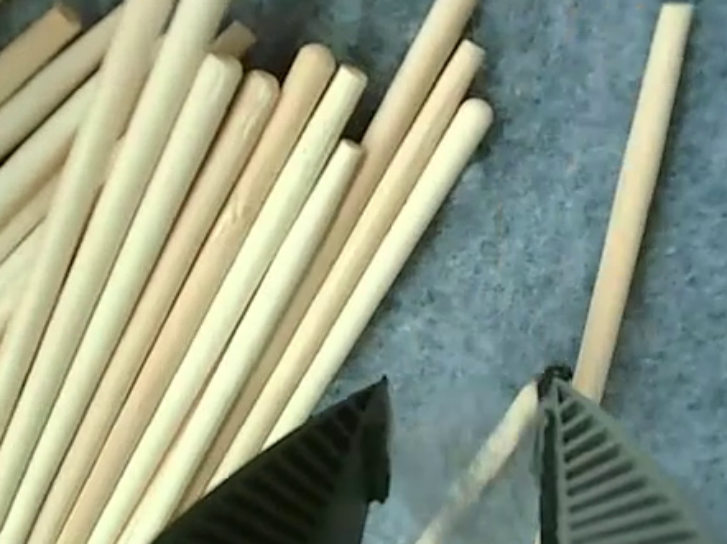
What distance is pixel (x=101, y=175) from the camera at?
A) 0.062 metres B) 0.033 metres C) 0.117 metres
C) 0.117 metres
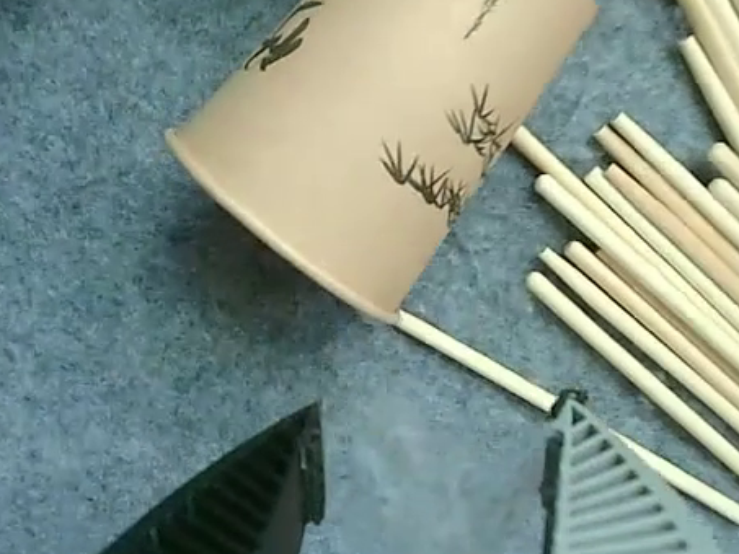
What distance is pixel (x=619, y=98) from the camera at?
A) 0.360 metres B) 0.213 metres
B) 0.213 metres
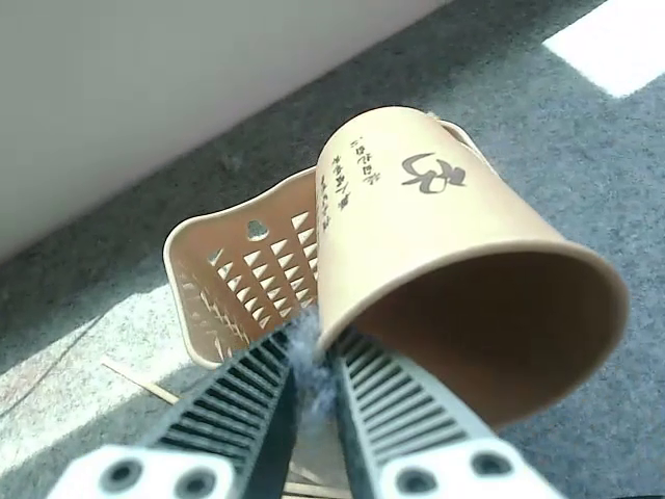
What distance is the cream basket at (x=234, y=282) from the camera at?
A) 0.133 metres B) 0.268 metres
B) 0.268 metres
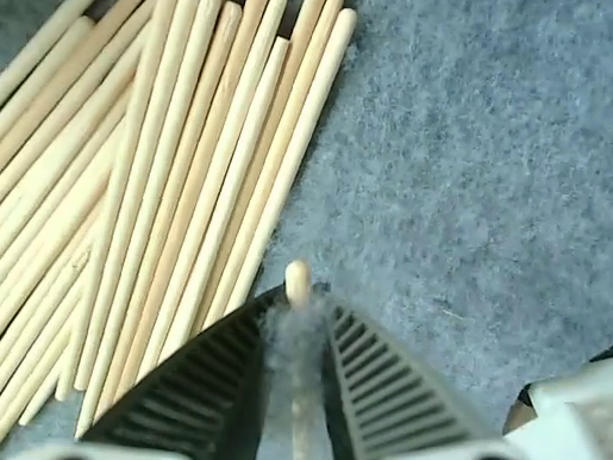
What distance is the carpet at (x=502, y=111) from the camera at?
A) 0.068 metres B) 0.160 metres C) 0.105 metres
B) 0.160 metres
